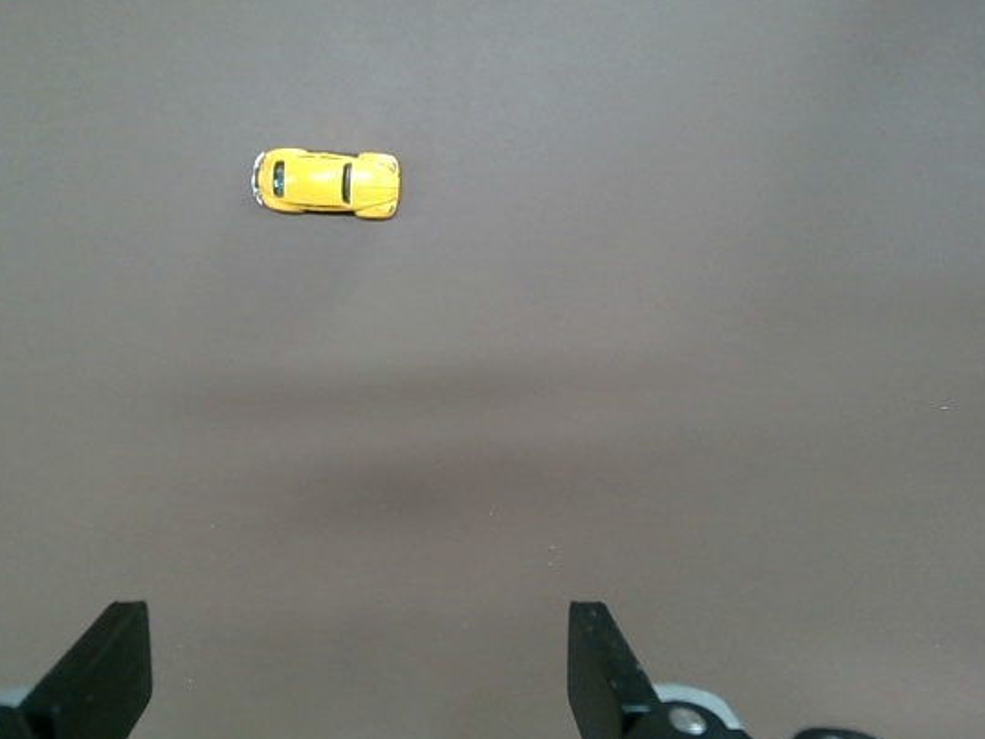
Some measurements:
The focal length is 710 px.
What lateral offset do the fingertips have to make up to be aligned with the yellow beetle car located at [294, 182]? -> Left: 7.3 cm
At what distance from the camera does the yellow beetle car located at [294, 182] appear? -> 52.2 cm
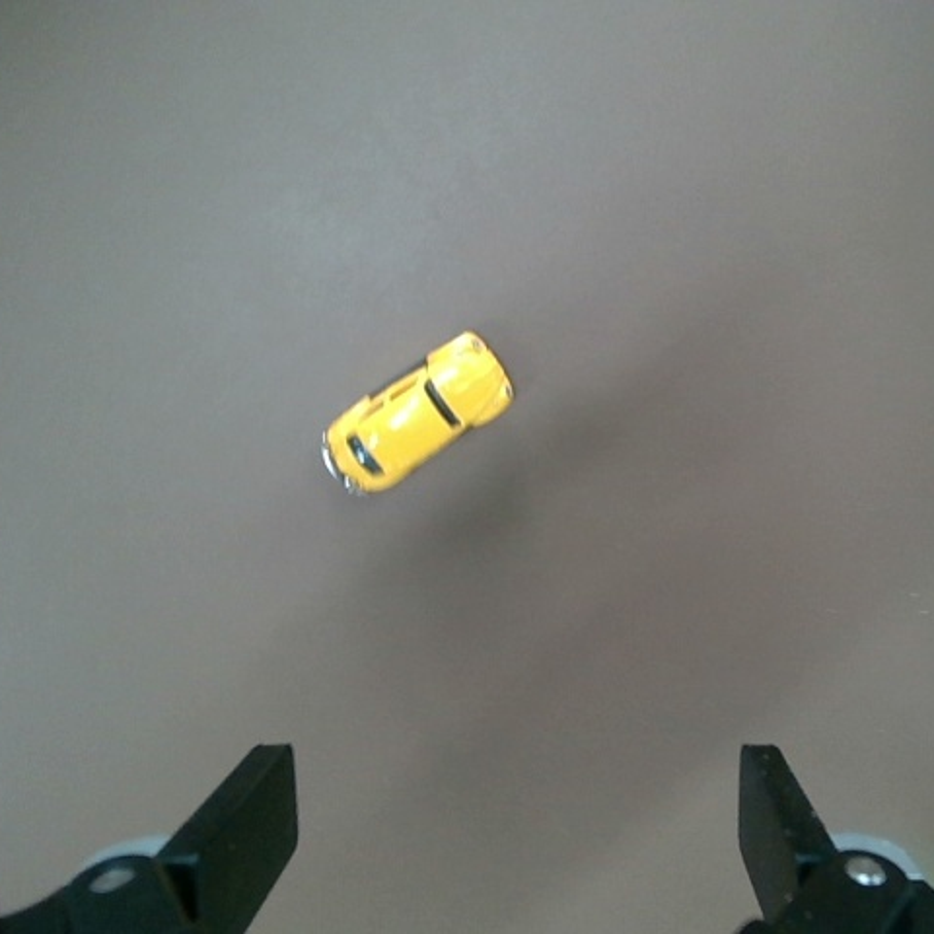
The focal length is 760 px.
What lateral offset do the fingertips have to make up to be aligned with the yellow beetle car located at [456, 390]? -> Left: 5.0 cm
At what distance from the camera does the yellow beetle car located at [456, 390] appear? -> 40.6 cm
